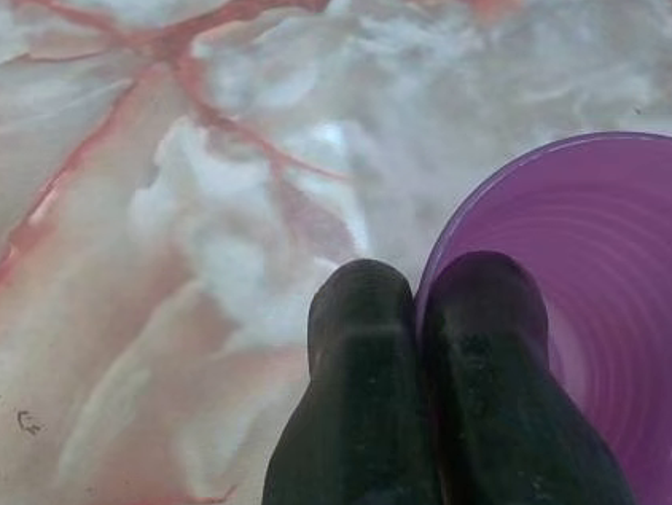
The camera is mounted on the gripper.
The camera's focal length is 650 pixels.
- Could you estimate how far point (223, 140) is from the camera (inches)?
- roughly 8.7 inches
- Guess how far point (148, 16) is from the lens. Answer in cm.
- roughly 24.5 centimeters
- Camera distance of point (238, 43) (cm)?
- roughly 24.0 centimeters
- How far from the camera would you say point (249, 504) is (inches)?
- roughly 6.7 inches
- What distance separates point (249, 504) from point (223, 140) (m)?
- roughly 0.117 meters
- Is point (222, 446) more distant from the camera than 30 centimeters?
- no
